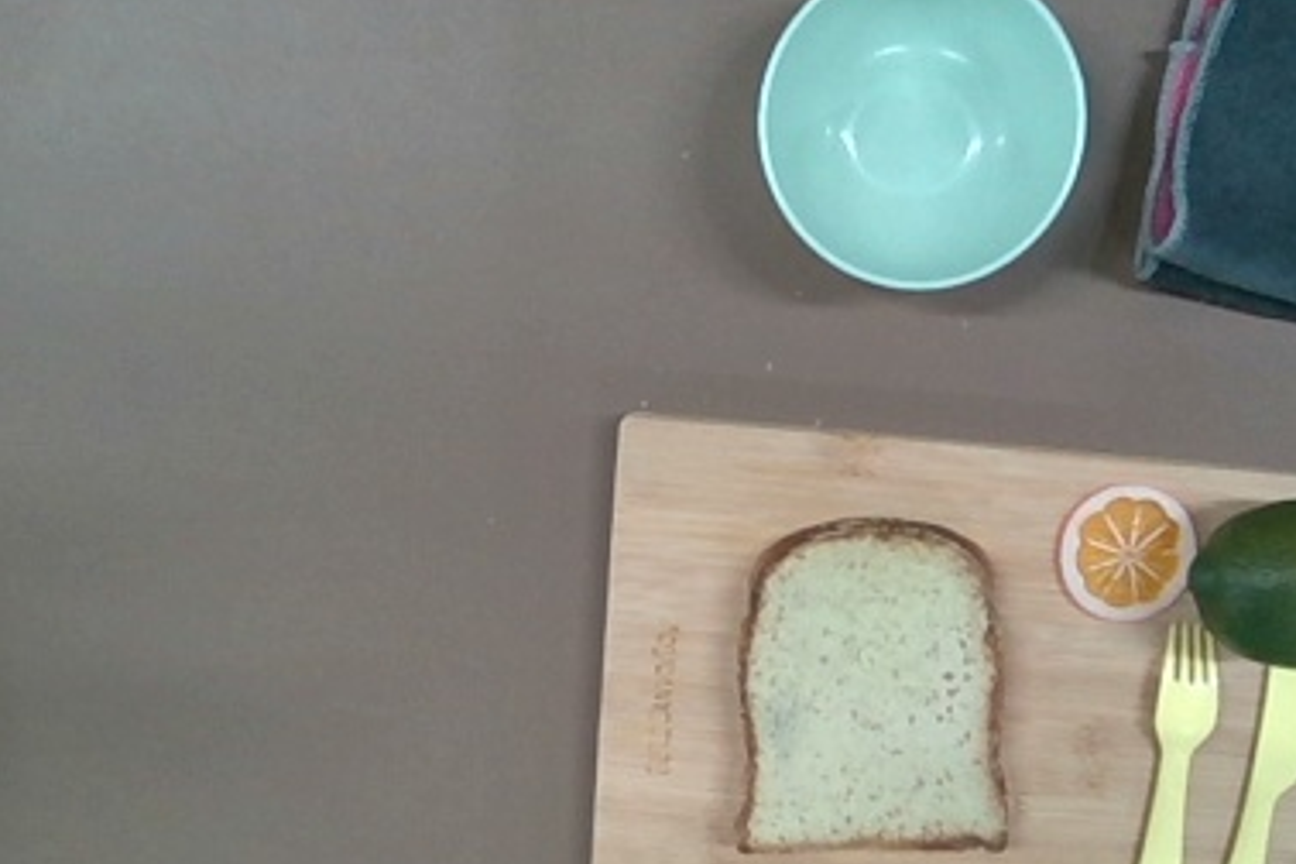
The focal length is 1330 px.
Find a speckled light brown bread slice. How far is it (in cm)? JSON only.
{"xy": [872, 663], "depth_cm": 56.7}
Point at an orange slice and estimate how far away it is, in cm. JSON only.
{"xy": [1129, 536], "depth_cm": 55.1}
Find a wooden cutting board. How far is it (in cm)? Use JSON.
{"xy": [711, 495], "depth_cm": 55.5}
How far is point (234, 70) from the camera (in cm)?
54.0
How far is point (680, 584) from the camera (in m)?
0.563
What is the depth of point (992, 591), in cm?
56.0
